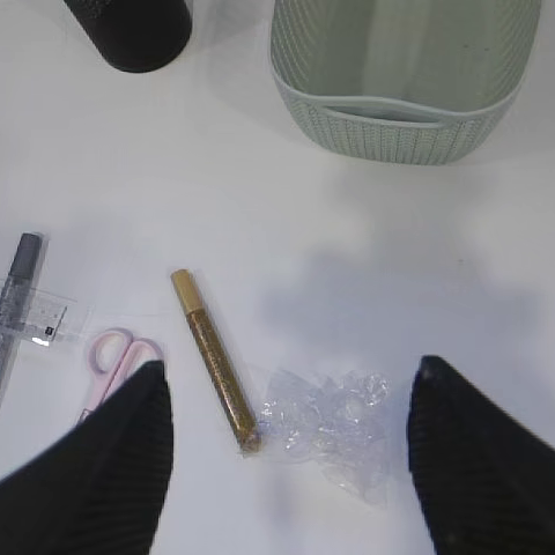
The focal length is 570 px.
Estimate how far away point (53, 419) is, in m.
0.379
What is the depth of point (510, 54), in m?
0.362
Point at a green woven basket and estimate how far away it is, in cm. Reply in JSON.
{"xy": [406, 64], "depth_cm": 41.9}
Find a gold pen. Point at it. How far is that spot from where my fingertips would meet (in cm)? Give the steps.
Where the fingertips would meet: pixel (287, 374), depth ≈ 12.1 cm
Gold pen: pixel (215, 362), depth ≈ 36.4 cm
Ahead = object depth - fingertip depth = 36.4 - 12.1 = 24.3 cm
Right of the fingertips ≈ -4.8 cm
Down from the fingertips ≈ 4.3 cm
Distance = sqrt(ahead^2 + right^2 + down^2) = sqrt(24.3^2 + (-4.8)^2 + 4.3^2) = 25.1 cm
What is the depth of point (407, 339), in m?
0.364
